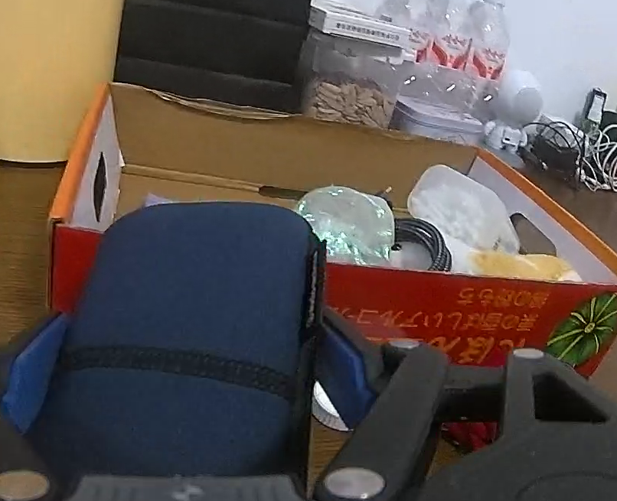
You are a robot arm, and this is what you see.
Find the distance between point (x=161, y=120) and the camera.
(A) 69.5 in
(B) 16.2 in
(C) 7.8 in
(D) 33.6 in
(B) 16.2 in
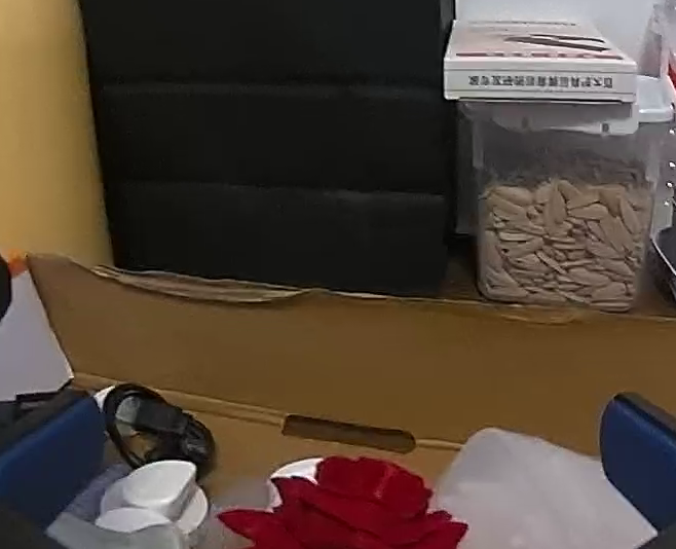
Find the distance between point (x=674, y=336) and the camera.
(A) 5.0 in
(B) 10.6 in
(B) 10.6 in
